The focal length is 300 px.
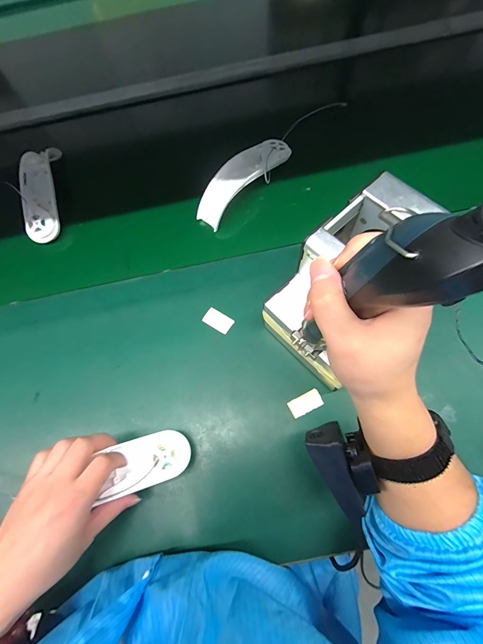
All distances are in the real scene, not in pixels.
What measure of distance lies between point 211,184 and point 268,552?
19.23 inches

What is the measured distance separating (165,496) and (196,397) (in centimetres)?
12.0

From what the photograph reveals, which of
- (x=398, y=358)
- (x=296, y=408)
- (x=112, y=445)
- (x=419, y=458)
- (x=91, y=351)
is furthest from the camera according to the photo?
(x=91, y=351)

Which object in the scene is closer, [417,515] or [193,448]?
[417,515]

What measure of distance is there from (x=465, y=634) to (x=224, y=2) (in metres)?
1.183

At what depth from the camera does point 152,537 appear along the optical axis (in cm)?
34.9

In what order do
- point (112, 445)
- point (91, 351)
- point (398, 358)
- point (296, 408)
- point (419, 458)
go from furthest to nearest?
point (91, 351), point (296, 408), point (112, 445), point (419, 458), point (398, 358)

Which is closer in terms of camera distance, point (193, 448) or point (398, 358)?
point (398, 358)

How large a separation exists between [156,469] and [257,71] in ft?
2.374

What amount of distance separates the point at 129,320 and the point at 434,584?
16.49 inches

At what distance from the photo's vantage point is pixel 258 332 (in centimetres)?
42.4

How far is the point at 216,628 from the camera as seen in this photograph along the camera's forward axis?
0.747 feet

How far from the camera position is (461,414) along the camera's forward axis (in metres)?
0.362

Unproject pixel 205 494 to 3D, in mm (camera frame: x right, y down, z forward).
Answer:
(-42, 205, 361)

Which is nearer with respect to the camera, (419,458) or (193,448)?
(419,458)

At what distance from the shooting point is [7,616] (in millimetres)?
243

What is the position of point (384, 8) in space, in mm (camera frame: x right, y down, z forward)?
(400, -877, 849)

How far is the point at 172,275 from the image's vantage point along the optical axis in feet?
1.474

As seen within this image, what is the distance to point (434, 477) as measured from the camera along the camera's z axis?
0.718ft

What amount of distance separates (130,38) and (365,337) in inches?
41.41

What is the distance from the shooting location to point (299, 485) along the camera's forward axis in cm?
35.2

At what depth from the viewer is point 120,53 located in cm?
84.6

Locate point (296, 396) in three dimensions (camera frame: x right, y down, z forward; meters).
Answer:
(0.070, 0.095, 0.386)
